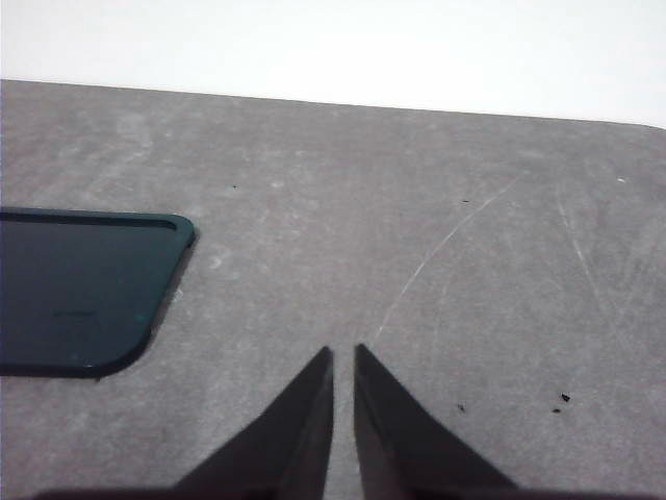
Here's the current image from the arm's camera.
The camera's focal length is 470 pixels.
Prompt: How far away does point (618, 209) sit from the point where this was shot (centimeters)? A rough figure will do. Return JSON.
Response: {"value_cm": 47}

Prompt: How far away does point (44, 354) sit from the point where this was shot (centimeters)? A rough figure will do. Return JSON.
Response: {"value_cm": 26}

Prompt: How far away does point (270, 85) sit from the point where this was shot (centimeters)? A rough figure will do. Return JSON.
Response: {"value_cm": 67}

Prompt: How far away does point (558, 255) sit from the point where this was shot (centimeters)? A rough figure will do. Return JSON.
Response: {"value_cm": 39}

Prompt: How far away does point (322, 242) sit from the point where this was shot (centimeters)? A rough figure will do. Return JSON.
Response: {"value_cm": 38}

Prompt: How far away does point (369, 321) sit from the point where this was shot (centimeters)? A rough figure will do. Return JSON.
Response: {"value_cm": 31}

